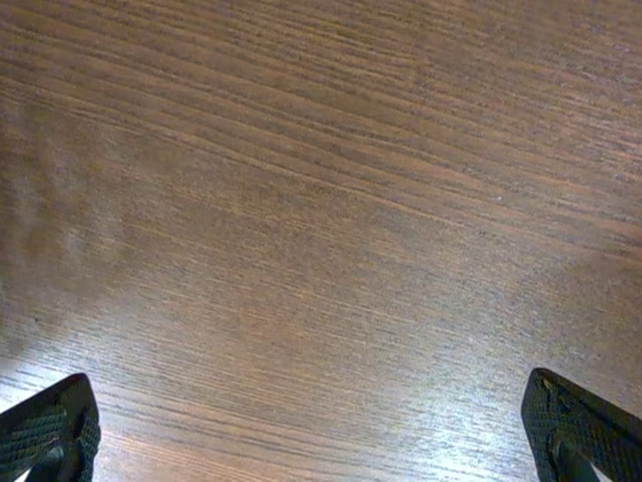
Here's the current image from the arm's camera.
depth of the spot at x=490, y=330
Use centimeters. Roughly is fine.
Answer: 22 centimeters.
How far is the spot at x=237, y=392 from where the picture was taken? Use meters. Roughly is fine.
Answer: 0.24 meters.
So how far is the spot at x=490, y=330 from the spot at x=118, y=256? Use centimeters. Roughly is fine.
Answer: 19 centimeters.
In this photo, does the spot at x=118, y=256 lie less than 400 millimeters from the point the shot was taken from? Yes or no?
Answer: Yes.
